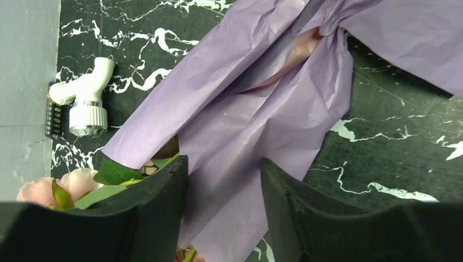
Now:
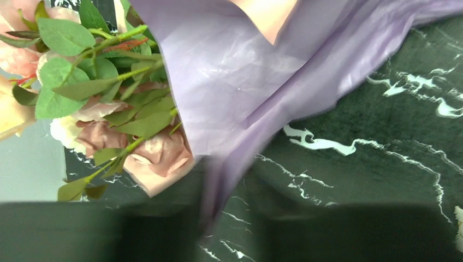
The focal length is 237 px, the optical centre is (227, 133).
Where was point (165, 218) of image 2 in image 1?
on the gripper
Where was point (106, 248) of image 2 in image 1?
on the gripper
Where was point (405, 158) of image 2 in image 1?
out of view
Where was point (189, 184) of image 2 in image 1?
on the gripper
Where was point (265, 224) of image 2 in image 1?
on the gripper
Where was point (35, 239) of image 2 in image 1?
on the gripper
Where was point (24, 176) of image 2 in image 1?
out of view
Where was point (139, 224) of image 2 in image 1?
on the gripper
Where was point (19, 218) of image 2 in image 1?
on the gripper
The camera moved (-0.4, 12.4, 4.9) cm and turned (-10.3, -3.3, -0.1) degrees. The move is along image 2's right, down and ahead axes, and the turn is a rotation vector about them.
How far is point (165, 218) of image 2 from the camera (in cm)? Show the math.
Same point in image 1: it moves with the camera, so can't triangulate
Estimated depth ≈ 5.0 cm
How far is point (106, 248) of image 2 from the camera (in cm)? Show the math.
Same point in image 1: it moves with the camera, so can't triangulate
Estimated depth ≈ 3.2 cm
